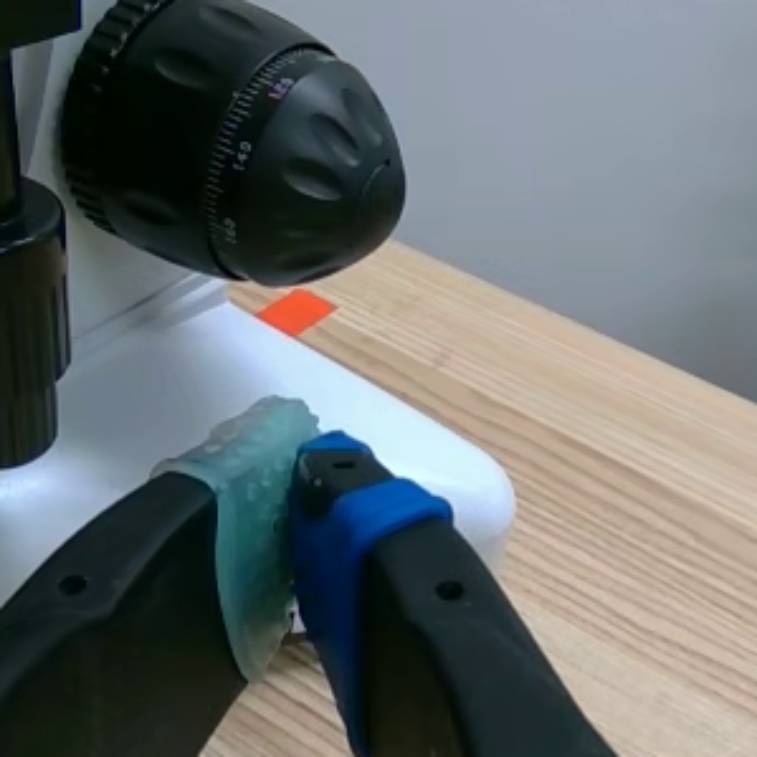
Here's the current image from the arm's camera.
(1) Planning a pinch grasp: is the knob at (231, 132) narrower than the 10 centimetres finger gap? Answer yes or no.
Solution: Yes
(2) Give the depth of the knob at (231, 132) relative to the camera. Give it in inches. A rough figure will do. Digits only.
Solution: 7
